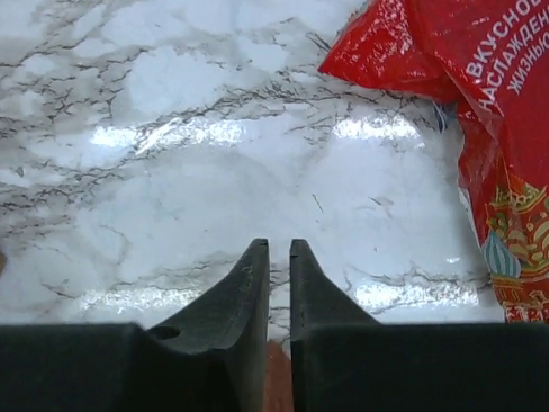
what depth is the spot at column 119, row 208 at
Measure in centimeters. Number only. 30.1
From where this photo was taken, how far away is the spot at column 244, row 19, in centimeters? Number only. 27.8
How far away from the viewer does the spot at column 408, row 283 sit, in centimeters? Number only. 28.3
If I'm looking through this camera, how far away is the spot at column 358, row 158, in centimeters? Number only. 27.9
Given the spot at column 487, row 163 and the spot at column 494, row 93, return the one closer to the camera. spot at column 494, row 93
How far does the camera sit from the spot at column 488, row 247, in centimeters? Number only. 24.3
